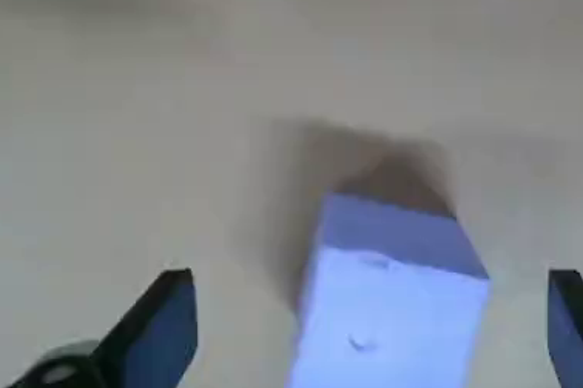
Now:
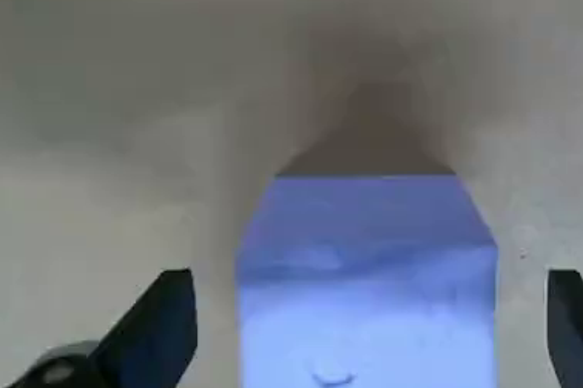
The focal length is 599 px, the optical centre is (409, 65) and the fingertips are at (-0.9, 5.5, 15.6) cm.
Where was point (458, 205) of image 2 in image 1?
[460, 243]
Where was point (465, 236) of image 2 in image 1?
[464, 267]
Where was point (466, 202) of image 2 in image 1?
[466, 242]
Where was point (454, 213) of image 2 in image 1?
[456, 248]
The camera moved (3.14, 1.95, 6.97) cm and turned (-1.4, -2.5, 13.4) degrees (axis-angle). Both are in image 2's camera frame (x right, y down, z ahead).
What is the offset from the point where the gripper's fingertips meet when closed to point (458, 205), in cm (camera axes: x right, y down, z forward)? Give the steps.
Match in image 1: (460, 243)
Lens distortion: small
Corrected for the turn = (460, 243) rotated by (1.4, 2.5, -13.4) degrees = (524, 209)
Shift in x = 524 - 458 = 66 px
Pixels from centre = 524 - 409 = 115 px
Depth = (focal length × move right - pixels from centre × move ahead) / shift = (599 × 3.14 - 115 × 6.97) / 66 = (1880.86 - 801.55) / 66 = 1079.31 / 66 = 16.4 cm
Right of the camera = (x - centre x) × depth / focal length = (458 - 409) × 16.4 / 599 = 1.3 cm
Down from the camera = (y - centre y) × depth / focal length = (205 - 65) × 16.4 / 599 = 3.8 cm
Offset = (right, down, depth) - fingertips = (1.3, 3.8, 16.4) - (-0.9, 5.5, 15.6) = (2.2, -1.7, 0.8) cm
If I closed now, would that point be between the fingertips? maybe
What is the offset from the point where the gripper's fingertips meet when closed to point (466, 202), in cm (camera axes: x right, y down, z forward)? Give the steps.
Match in image 1: (466, 242)
Lens distortion: small
Corrected for the turn = (466, 242) rotated by (1.4, 2.5, -13.4) degrees = (530, 206)
Shift in x = 530 - 466 = 64 px
Pixels from centre = 530 - 409 = 121 px
Depth = (focal length × move right - pixels from centre × move ahead) / shift = (599 × 3.14 - 121 × 6.97) / 64 = (1880.86 - 843.37) / 64 = 1037.49 / 64 = 16.2 cm
Right of the camera = (x - centre x) × depth / focal length = (466 - 409) × 16.2 / 599 = 1.5 cm
Down from the camera = (y - centre y) × depth / focal length = (202 - 65) × 16.2 / 599 = 3.7 cm
Offset = (right, down, depth) - fingertips = (1.5, 3.7, 16.2) - (-0.9, 5.5, 15.6) = (2.4, -1.8, 0.6) cm
If I closed now, would that point be between the fingertips? maybe
